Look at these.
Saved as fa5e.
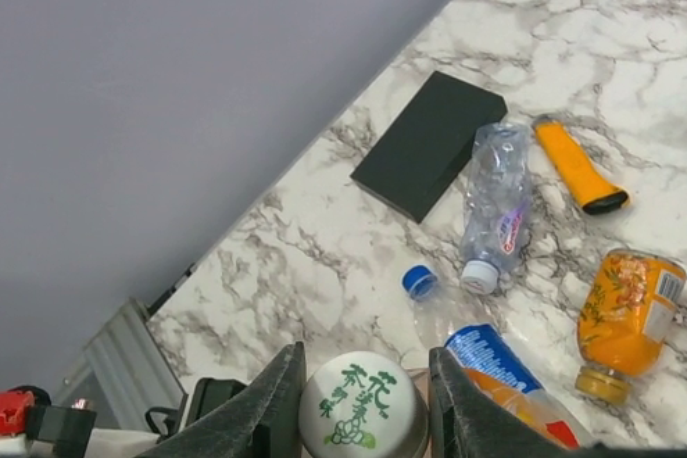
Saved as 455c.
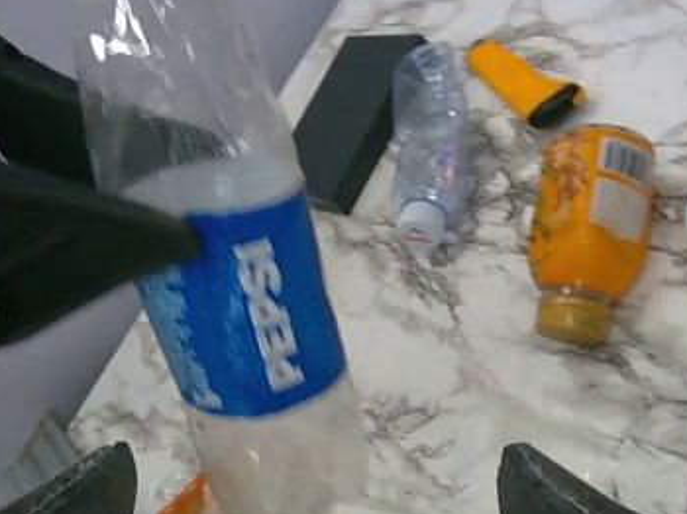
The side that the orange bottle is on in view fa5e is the right.
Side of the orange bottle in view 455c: right.
